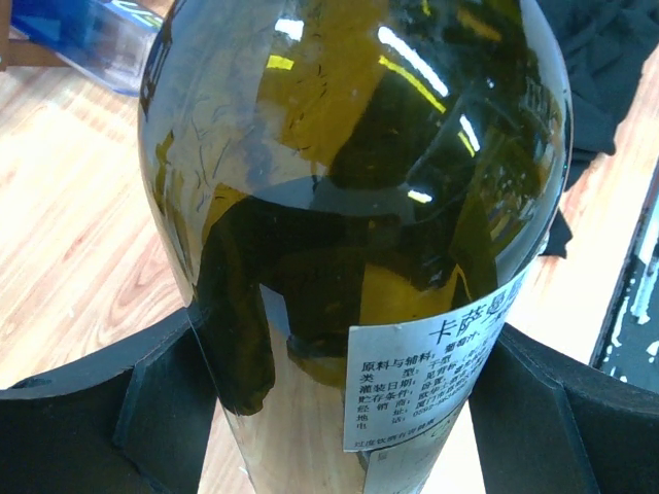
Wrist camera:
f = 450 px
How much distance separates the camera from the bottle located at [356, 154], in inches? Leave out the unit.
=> 2.2
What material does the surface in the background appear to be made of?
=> The surface appears to be made of light-coloured wood or a wood-effect material.
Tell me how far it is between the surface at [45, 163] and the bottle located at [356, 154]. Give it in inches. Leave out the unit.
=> 17.8
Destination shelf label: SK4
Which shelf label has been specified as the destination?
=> Shelf label SK4
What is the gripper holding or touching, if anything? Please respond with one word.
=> Bottle
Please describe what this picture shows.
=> A dark green glass bottle with a white label printed in Chinese characters stands between two black gripper fingers above a light wood-grain surface, with a blue transparent object and a dark cloth nearby.
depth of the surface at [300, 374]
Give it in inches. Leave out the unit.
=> 3.0
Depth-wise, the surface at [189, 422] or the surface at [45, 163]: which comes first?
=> surface at [189, 422]
